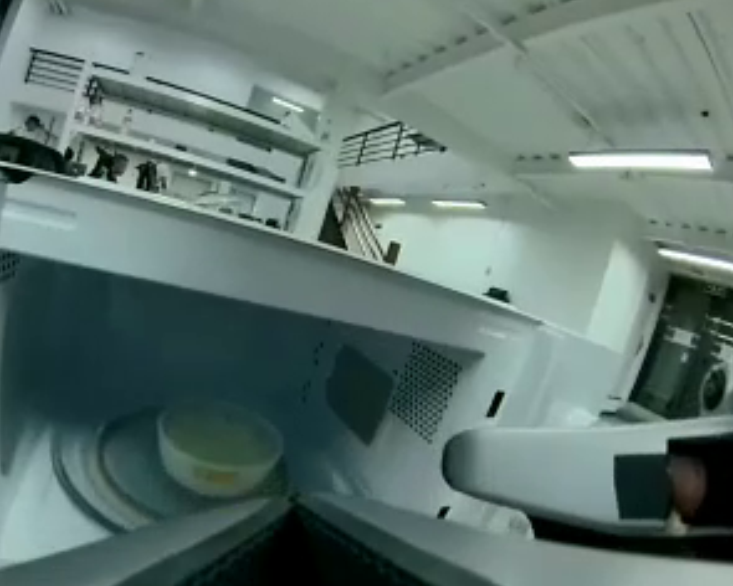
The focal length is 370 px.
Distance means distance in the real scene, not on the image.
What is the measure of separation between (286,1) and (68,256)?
340.4 cm

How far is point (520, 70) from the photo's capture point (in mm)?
2817

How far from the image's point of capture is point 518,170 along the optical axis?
4.620m

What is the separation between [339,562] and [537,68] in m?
3.373

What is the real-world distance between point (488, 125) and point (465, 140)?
0.328 m

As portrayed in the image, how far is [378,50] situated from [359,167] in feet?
8.913

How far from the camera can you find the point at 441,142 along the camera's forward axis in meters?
4.104

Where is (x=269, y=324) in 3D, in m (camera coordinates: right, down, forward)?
(-0.117, 0.038, 0.443)

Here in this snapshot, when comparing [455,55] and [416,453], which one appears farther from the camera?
[455,55]

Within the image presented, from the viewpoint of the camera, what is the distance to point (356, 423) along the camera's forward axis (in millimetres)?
355

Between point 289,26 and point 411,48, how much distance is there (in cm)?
108.1

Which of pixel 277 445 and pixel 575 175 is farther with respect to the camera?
pixel 575 175

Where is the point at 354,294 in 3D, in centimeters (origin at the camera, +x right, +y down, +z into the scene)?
(-0.6, 0.1, 18.6)

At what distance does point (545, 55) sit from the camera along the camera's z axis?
2541 millimetres

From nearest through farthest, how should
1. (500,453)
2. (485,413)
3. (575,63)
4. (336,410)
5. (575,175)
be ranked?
(500,453)
(485,413)
(336,410)
(575,63)
(575,175)

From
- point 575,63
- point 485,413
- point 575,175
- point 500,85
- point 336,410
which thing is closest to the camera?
point 485,413

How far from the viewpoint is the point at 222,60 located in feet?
13.490

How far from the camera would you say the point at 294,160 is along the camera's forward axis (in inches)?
138.56

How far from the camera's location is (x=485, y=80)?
3.139 m

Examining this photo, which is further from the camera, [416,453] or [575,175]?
[575,175]

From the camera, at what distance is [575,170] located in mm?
4121

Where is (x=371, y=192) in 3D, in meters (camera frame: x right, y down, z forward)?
(0.102, -1.590, 5.913)

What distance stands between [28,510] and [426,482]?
28.2cm
